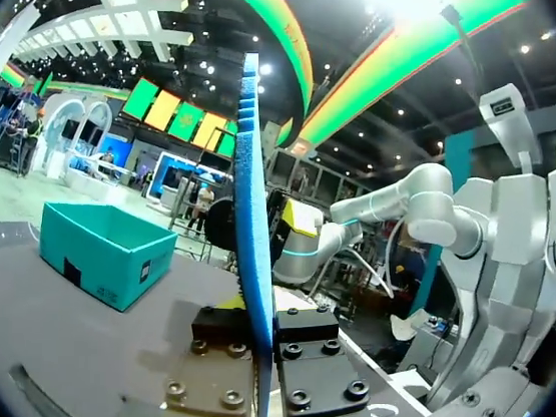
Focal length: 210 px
- How far into the scene is the point at 389,106, counting from the camera (m)? Format: JSON
- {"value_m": 4.31}
- i need the depth for the point at 371,73
Use m. Format: JSON
- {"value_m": 3.40}
- How far does the camera sit from the point at 213,40 (m)? Format: JSON
- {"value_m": 3.83}
- Order the point at 317,174 and the point at 353,351 by distance to the camera: which is closest? Format: JSON
- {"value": "point at 353,351"}
- please estimate depth for the point at 310,195
Use m. Format: JSON
- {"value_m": 2.51}
- How far does the camera sit from the point at 331,264 (m)? Format: JSON
- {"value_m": 2.67}
- how far the point at 317,174 from the point at 213,40
Use m. Format: JSON
- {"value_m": 4.45}
- Find the distance between the point at 310,195 and the point at 353,351. Use m. Format: JSON
- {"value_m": 2.11}
